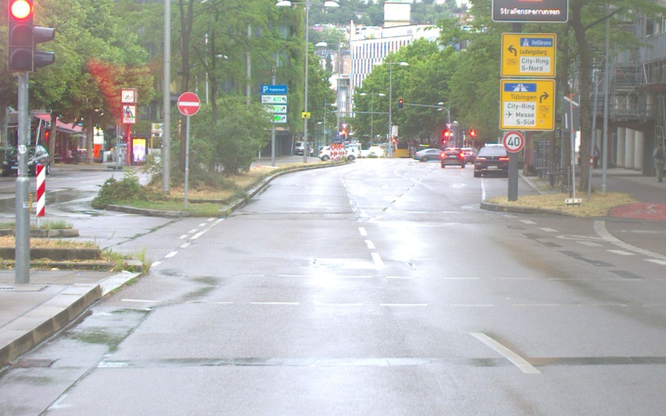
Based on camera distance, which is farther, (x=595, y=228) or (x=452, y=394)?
(x=595, y=228)

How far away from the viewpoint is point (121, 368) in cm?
1289

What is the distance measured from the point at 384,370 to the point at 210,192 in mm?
37559

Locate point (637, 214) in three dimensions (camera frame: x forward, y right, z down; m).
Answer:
(42.83, 7.60, 0.15)

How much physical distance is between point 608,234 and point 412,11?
1460 cm

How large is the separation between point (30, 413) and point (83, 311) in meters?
5.36

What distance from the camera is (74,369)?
12.8 m

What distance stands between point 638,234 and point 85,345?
2230 cm

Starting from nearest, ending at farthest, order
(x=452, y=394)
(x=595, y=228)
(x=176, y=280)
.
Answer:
(x=452, y=394)
(x=176, y=280)
(x=595, y=228)

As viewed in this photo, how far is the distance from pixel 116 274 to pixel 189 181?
3274 cm

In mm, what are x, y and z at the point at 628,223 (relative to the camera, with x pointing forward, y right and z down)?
(38438, 6627, 347)

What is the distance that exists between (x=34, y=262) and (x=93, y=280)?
159 centimetres

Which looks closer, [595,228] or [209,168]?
[595,228]

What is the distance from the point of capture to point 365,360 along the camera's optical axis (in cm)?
1311

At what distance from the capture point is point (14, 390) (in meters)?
11.5

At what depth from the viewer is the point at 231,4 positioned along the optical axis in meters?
63.1

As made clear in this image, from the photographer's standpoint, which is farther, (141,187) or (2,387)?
(141,187)

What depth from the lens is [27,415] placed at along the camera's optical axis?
411 inches

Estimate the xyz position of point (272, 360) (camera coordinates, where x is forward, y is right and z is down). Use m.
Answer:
(13.04, -0.46, 1.15)

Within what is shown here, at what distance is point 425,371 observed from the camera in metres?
12.5

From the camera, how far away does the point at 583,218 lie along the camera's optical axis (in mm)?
40335

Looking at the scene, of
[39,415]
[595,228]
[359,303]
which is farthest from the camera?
[595,228]

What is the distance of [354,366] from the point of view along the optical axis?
12.7m
